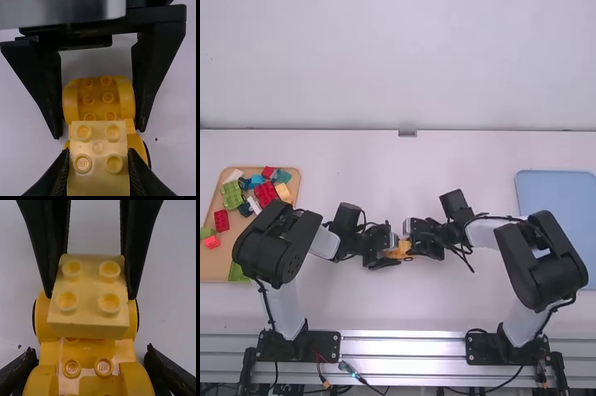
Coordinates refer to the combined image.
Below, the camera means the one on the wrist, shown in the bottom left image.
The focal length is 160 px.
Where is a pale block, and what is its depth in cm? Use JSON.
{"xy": [88, 294], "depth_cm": 7.3}
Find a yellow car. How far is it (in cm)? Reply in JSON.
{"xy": [89, 353], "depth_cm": 8.6}
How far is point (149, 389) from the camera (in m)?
0.07
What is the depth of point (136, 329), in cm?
9.2
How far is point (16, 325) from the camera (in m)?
0.12
